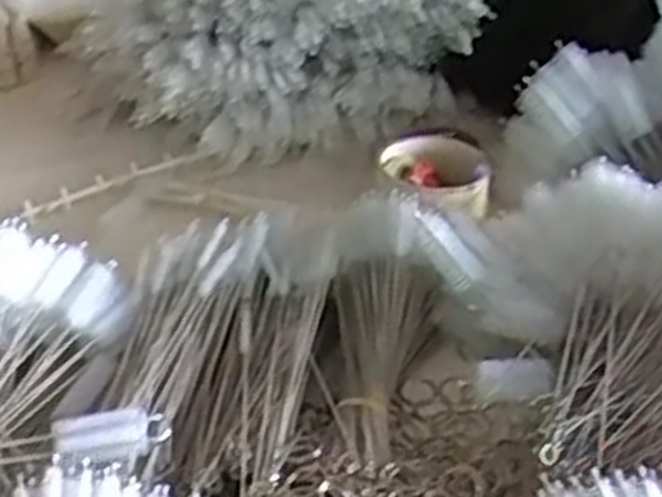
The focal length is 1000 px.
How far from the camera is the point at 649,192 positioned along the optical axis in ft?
2.027

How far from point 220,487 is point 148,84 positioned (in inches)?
15.77

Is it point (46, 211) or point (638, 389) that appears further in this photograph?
point (46, 211)

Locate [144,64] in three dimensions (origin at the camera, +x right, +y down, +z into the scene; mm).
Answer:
(-158, -155, 858)

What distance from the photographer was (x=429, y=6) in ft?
2.856

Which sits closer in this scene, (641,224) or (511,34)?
(641,224)

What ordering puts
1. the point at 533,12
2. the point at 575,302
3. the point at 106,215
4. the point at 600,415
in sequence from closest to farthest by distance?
the point at 600,415, the point at 575,302, the point at 106,215, the point at 533,12

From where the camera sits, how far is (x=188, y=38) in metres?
0.874

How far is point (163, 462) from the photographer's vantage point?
0.575 metres

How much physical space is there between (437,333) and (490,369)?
0.098 metres

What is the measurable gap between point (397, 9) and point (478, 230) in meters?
0.285

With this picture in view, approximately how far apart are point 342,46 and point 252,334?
1.113 feet

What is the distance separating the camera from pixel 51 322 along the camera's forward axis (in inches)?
25.38

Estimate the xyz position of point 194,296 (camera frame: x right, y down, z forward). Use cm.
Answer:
(-9.0, 3.2, 66.1)

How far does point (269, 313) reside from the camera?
0.647 meters

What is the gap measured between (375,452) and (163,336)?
0.161 metres

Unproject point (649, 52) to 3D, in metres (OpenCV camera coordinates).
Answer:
(0.253, -0.156, 0.796)

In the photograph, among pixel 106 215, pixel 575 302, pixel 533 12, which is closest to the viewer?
pixel 575 302

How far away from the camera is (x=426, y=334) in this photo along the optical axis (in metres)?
0.663

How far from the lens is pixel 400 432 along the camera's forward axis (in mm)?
626

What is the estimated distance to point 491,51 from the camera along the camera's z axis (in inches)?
39.50

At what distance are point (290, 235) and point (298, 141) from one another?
0.211m

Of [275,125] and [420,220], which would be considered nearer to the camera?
[420,220]
